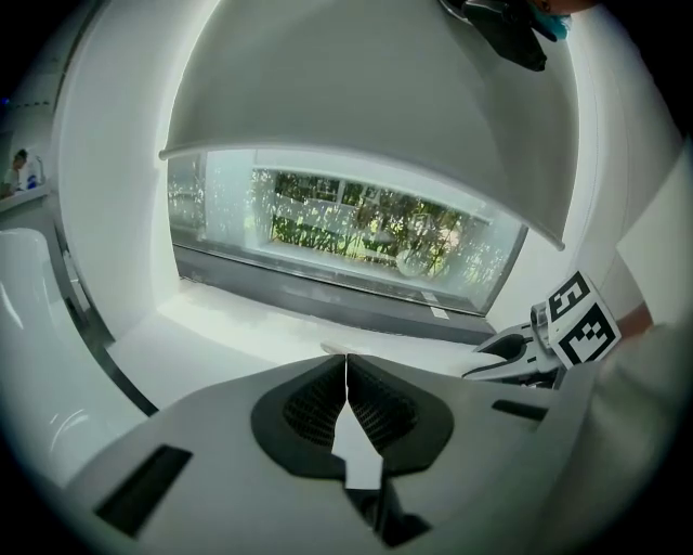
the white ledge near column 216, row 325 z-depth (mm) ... 263
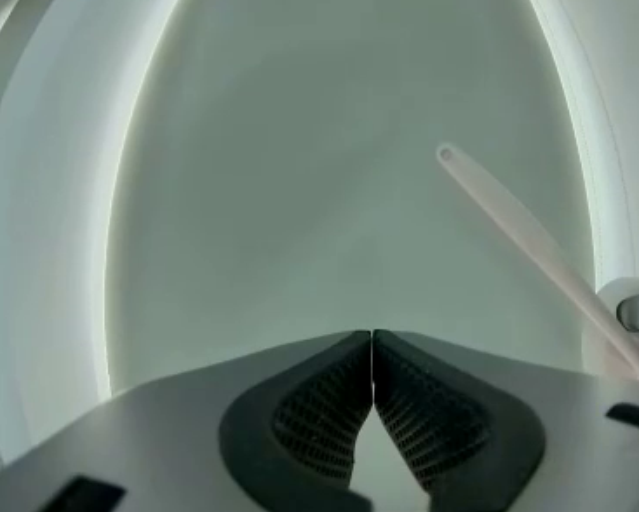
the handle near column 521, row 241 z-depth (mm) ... 277
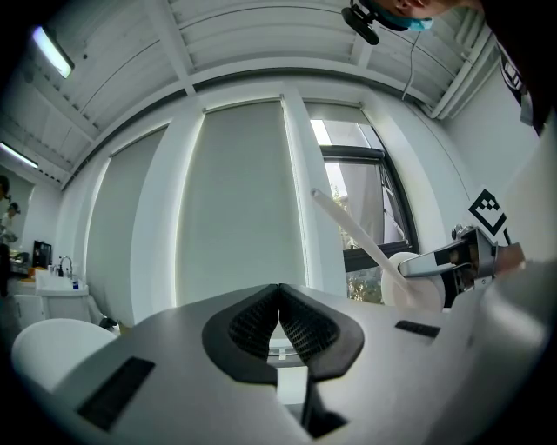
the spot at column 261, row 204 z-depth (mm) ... 787
